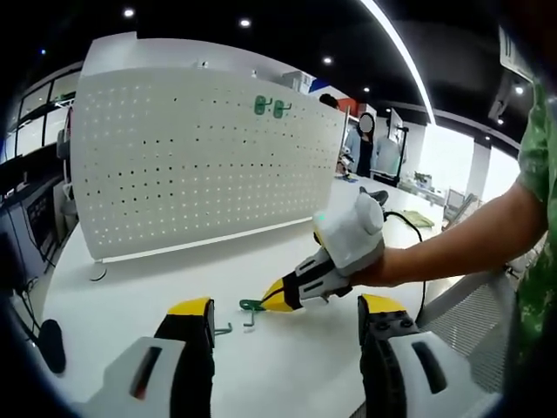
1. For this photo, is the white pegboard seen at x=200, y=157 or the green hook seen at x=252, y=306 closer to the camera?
the green hook
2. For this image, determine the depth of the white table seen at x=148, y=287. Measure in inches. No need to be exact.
9 inches
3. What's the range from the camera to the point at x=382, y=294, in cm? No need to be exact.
31 centimeters
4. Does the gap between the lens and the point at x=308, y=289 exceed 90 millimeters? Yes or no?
yes
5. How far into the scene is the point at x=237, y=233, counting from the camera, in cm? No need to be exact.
45 centimeters
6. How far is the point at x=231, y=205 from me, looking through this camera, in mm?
405 millimeters
